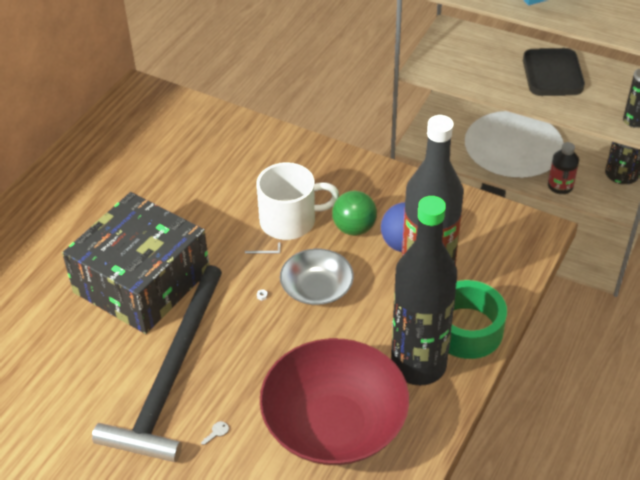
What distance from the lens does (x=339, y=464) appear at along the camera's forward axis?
1310 mm

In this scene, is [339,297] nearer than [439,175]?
No

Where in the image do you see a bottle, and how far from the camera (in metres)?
(424, 300), 1.313 metres

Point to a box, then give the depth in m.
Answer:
[137, 261], 1.482 m

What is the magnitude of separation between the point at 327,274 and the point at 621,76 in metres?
1.272

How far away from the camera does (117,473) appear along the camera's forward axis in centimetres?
136.0

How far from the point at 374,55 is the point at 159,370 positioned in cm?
213.9

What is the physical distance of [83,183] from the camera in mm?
1714

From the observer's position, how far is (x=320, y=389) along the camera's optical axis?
1.434 m

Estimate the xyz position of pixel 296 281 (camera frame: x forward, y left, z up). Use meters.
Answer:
(1.562, 0.034, -0.059)

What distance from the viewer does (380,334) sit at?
1502 millimetres

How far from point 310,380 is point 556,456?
1.163 meters

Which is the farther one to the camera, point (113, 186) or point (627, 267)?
point (627, 267)

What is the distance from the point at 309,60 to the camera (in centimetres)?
339.6

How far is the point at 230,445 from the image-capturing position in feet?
4.543

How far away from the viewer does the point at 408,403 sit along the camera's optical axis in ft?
4.458

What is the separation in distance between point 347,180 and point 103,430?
0.569 metres

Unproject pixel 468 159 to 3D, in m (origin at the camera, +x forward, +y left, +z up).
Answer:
(2.714, -0.370, 0.200)

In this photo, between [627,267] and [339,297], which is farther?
[627,267]
